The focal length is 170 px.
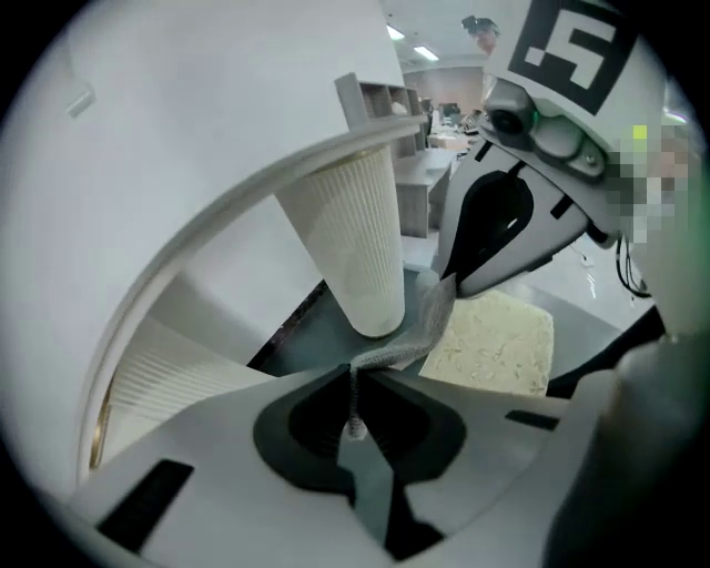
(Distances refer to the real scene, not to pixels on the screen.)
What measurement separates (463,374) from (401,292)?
1.349 ft

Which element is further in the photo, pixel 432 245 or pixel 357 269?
pixel 432 245

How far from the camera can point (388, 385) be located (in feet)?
0.235

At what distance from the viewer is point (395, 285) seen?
1.889 feet

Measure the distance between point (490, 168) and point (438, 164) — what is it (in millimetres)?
1293

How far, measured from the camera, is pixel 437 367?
282 mm

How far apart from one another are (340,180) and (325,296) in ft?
2.807

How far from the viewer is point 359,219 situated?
12.78 inches

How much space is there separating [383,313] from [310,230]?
1.405ft

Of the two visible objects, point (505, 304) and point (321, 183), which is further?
point (505, 304)

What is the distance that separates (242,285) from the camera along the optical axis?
2.117 ft

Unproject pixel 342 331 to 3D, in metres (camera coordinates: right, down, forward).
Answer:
(-0.066, 0.256, 0.887)

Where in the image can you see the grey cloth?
[427,327]

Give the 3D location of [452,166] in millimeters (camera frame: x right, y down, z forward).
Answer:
(837, -1006, 1145)

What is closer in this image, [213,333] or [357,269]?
[357,269]

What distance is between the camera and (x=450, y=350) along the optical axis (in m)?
0.292

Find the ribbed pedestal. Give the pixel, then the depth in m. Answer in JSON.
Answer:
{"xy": [355, 245], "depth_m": 0.372}

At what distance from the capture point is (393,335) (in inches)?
31.43

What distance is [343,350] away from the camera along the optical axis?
82.0 cm

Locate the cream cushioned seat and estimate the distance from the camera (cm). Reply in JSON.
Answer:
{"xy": [494, 345], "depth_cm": 26.4}
